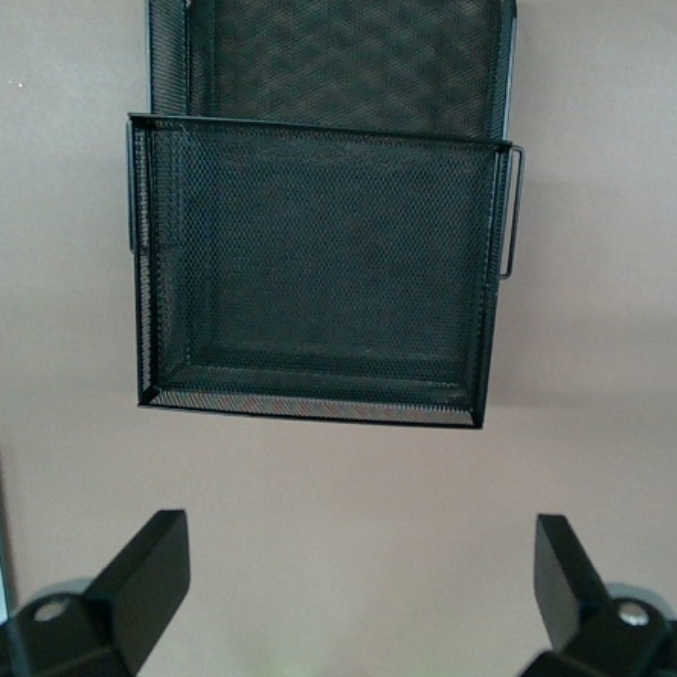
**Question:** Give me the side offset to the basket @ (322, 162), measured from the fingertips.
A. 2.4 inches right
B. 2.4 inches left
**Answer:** B

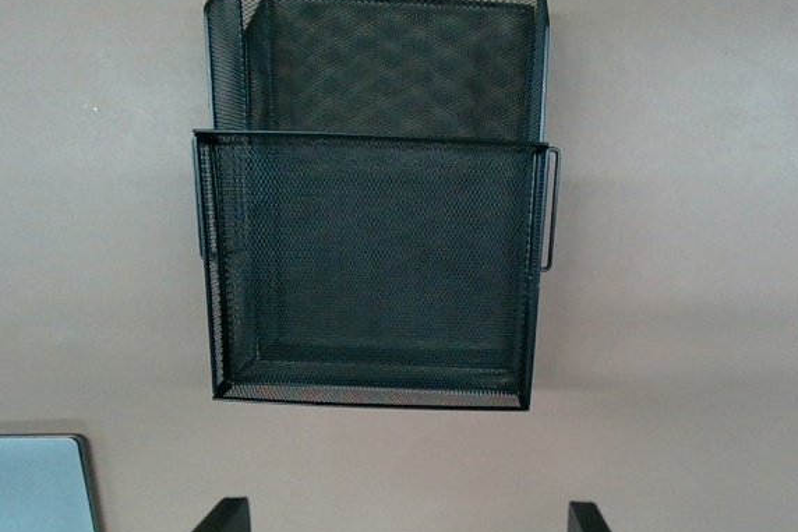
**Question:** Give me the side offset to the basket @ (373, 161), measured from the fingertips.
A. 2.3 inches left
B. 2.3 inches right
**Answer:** A

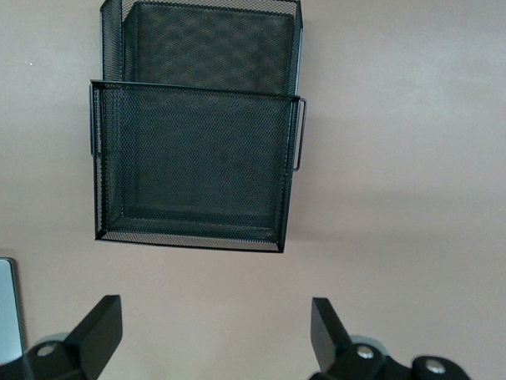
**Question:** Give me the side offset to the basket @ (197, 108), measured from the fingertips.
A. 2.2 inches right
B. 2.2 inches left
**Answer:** B

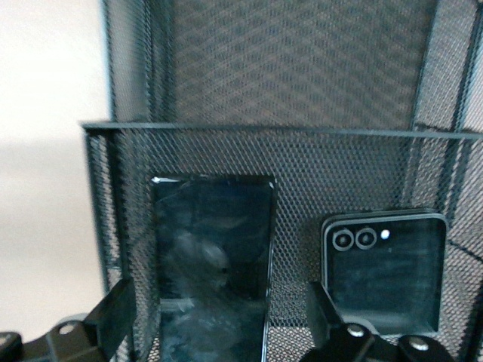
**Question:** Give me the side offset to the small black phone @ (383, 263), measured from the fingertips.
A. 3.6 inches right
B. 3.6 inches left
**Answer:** A

